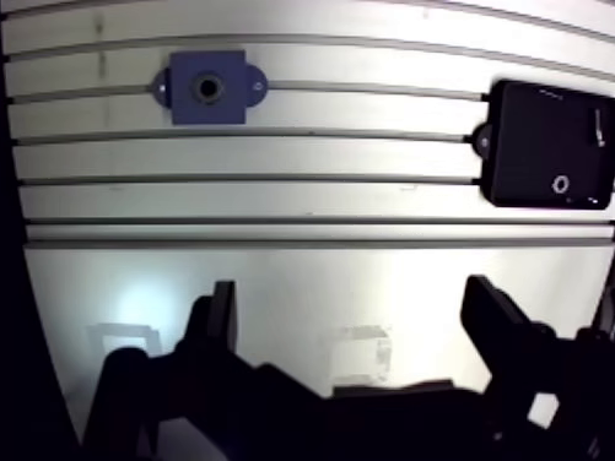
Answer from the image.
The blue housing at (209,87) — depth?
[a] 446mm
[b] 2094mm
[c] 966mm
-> a
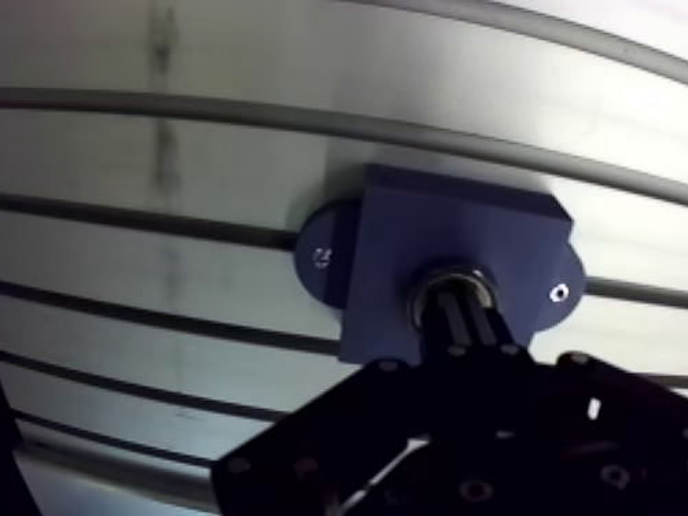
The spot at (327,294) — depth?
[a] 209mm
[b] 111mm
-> a
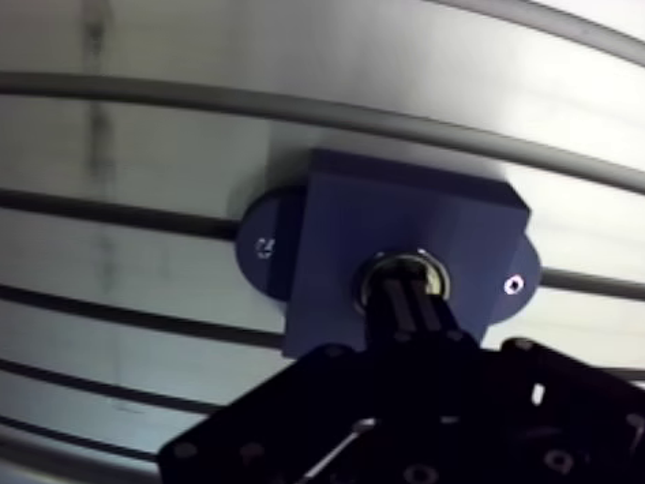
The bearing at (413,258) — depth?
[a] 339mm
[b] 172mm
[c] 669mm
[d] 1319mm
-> b
